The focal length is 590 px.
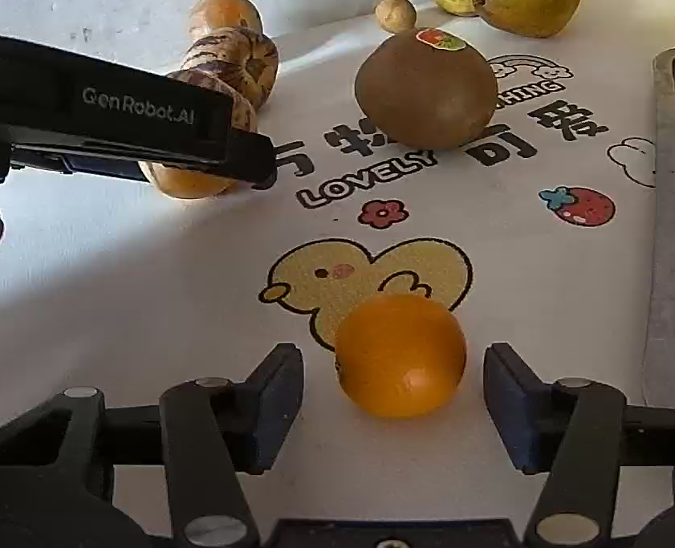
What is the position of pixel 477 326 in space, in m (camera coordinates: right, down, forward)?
(0.044, 0.017, 0.188)

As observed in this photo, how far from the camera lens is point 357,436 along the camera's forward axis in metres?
0.16

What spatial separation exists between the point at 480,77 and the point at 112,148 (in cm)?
15.9

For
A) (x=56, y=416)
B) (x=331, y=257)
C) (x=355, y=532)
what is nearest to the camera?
(x=355, y=532)

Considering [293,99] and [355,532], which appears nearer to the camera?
[355,532]

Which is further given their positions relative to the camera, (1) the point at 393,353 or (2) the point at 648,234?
(2) the point at 648,234

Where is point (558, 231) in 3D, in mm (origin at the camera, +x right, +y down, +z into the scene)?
(83, -15, 218)

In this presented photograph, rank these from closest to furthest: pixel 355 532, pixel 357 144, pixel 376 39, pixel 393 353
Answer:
pixel 355 532, pixel 393 353, pixel 357 144, pixel 376 39

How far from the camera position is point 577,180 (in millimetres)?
240

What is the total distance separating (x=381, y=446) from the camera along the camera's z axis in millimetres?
160

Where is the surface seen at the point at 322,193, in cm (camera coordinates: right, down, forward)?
(-0.6, -3.3, 25.1)

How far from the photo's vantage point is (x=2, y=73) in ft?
0.38

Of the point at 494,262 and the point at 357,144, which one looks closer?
the point at 494,262

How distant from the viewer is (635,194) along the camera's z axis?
229mm

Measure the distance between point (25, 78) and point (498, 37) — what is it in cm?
32.4

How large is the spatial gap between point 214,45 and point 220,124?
136 millimetres

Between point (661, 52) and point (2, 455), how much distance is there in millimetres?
370

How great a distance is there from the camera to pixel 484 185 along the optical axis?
0.24 meters

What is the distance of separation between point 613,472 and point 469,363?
0.11 m

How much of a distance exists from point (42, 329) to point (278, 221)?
0.336 ft

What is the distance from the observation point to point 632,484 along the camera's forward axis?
0.420 feet

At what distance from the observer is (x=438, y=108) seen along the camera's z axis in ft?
0.79

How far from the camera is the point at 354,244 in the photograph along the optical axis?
22.5 centimetres
